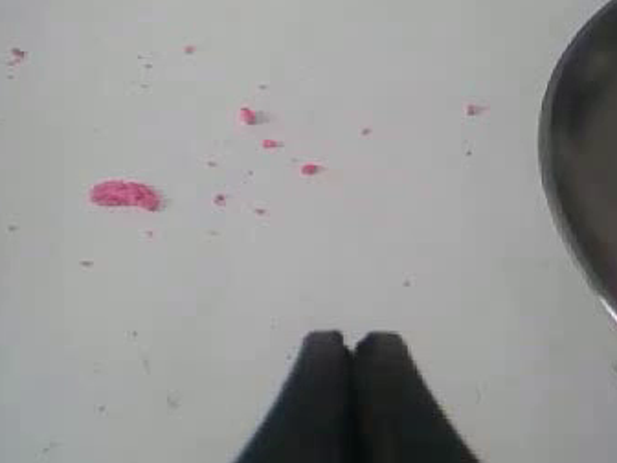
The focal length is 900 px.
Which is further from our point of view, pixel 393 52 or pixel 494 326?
pixel 393 52

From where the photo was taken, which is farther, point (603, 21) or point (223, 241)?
point (603, 21)

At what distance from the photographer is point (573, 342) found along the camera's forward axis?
269 mm

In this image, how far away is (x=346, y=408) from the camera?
0.10m

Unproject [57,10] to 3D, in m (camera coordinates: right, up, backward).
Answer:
(-0.118, 0.104, -0.424)

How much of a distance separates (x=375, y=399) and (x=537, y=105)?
26.1 centimetres

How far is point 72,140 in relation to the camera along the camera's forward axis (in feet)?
1.18

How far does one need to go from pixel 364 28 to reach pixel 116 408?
19.3cm

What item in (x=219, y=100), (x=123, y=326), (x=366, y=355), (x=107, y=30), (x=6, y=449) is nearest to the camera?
(x=366, y=355)

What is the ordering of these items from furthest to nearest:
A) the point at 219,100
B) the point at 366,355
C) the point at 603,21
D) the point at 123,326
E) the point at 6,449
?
the point at 219,100 > the point at 603,21 > the point at 123,326 > the point at 6,449 > the point at 366,355

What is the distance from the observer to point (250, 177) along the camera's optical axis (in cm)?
33.2

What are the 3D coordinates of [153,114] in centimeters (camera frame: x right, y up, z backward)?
(-6.2, 4.7, -36.3)

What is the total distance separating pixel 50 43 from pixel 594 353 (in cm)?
27.1

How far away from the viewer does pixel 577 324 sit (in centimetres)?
27.3

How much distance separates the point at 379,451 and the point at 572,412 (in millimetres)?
182

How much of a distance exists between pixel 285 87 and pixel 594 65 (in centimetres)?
12.0

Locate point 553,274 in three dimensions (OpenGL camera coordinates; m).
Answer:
(0.078, -0.014, -0.286)

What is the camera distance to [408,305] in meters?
0.29

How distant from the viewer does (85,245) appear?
12.67 inches

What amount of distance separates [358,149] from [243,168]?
0.143 ft

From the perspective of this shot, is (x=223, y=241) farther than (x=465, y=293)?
Yes

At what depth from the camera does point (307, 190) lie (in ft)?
1.06

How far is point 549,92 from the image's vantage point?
1.050 ft
